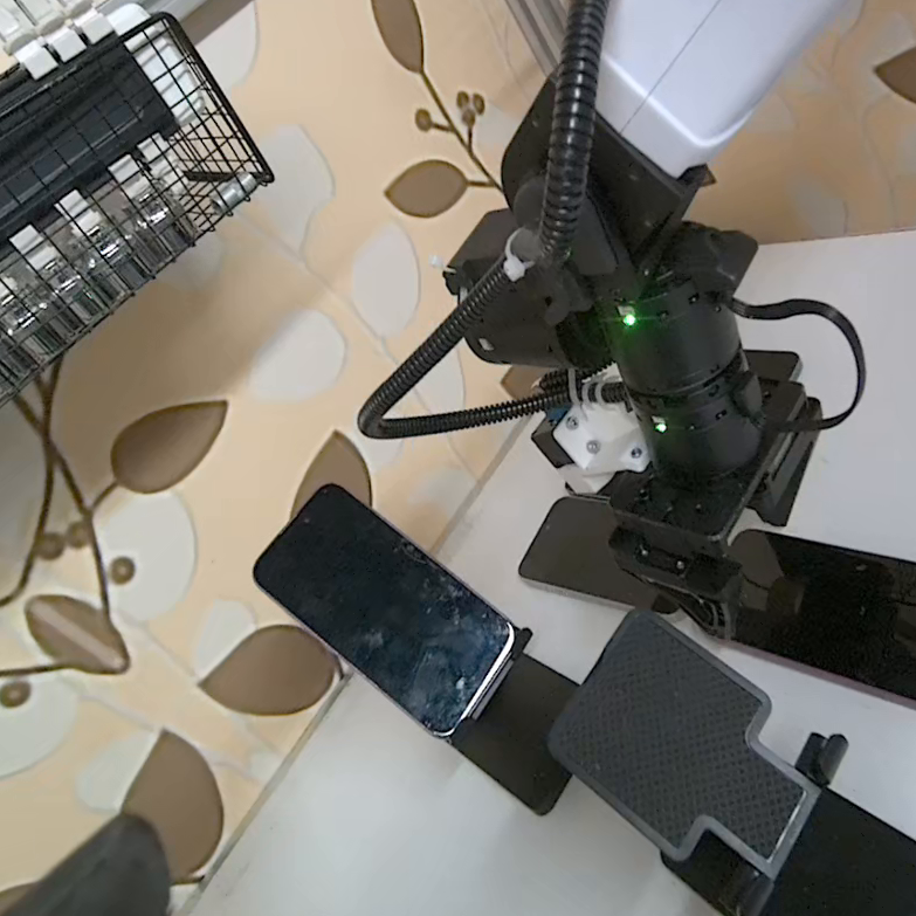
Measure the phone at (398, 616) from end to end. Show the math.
Real span ≈ 14.7 cm
Edge pixels: (289, 523), (489, 694)
Span in the image = √((489 - 289)² + (694 - 523)²) = 263 px
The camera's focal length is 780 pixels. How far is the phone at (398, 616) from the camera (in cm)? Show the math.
Distance = focal length · real span / span in the image = 780 · 14.7 / 263 = 43.6 cm
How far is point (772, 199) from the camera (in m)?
0.753
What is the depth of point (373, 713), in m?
0.575
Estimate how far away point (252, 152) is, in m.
0.411
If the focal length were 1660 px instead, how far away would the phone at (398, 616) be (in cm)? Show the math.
Distance = focal length · real span / span in the image = 1660 · 14.7 / 263 = 92.8 cm
